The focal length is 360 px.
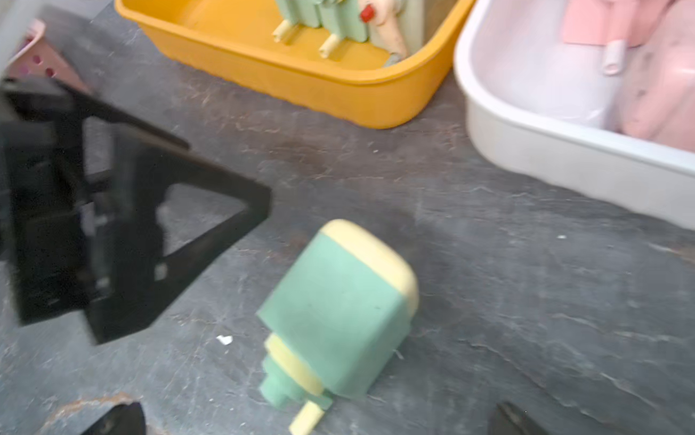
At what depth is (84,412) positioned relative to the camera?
0.24 metres

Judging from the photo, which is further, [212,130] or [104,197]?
[212,130]

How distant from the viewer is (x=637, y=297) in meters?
0.21

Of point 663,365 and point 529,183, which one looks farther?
point 529,183

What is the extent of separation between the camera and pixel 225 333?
24.7cm

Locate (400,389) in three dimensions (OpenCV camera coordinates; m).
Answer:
(0.030, 0.094, 0.214)

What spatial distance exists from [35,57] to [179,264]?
0.36m

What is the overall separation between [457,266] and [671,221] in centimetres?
11.4

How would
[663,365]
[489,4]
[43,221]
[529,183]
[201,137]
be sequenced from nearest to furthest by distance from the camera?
[43,221] < [663,365] < [489,4] < [529,183] < [201,137]

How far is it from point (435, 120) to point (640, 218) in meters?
0.14

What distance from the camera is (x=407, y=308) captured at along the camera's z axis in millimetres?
174

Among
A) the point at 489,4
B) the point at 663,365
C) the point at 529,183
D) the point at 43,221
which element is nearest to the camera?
the point at 43,221

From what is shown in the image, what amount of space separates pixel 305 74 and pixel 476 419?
0.750 feet

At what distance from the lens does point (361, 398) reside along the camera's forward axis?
21.5 centimetres

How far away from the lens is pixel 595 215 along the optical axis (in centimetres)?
23.9

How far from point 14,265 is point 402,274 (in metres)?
0.14

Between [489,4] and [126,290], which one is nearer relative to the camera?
[126,290]

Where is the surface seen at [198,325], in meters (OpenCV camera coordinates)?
(-0.111, 0.074, 0.253)

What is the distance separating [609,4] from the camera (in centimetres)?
25.7

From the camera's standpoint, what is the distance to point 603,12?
0.26 metres

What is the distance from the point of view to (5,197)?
0.10m

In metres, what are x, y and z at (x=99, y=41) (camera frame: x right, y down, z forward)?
(-0.339, -0.224, 0.456)

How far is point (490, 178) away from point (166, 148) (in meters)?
0.22
